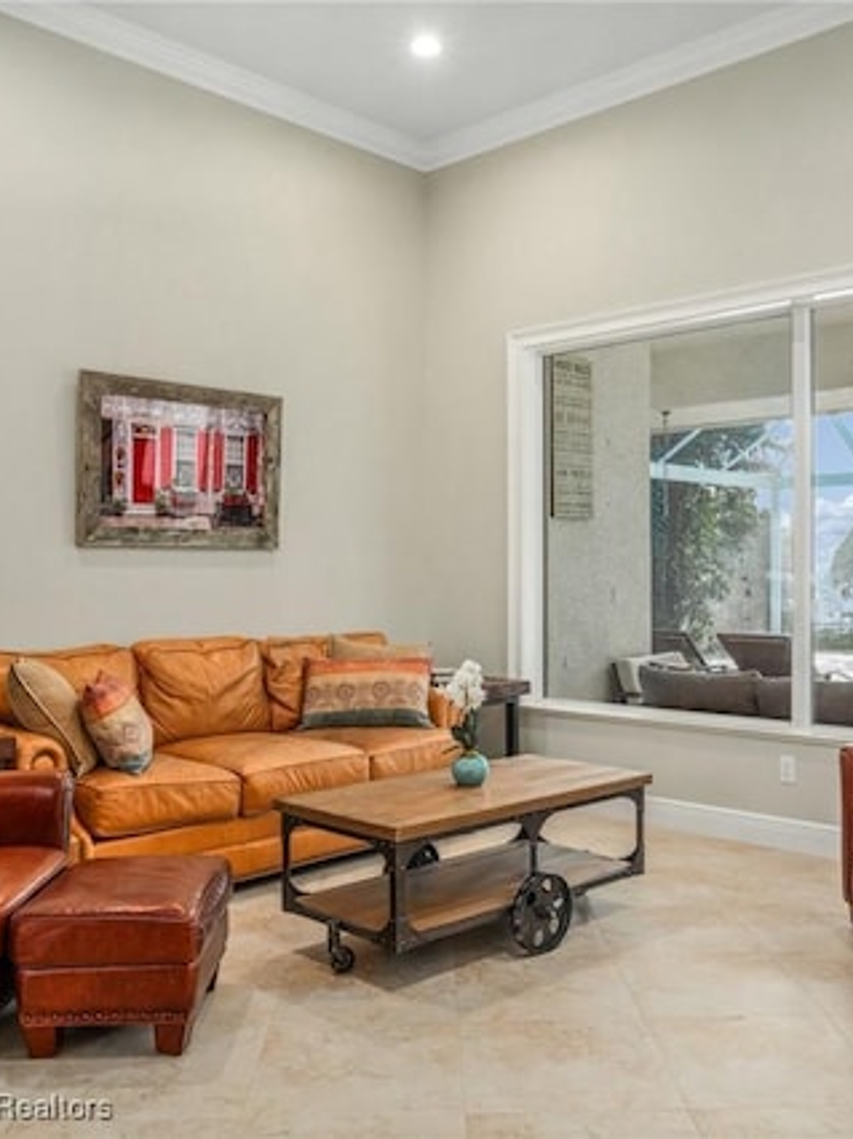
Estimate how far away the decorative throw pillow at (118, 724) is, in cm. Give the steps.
Edges: (94, 678), (143, 772)
Real span ≈ 39.9 cm
Span in pixels = √((143 - 94)² + (772 - 678)²) = 106 px
Focal length ≈ 1070 px
Distance from the camera = focal length · real span / span in pixels = 1070 · 39.9 / 106 = 402.8 cm
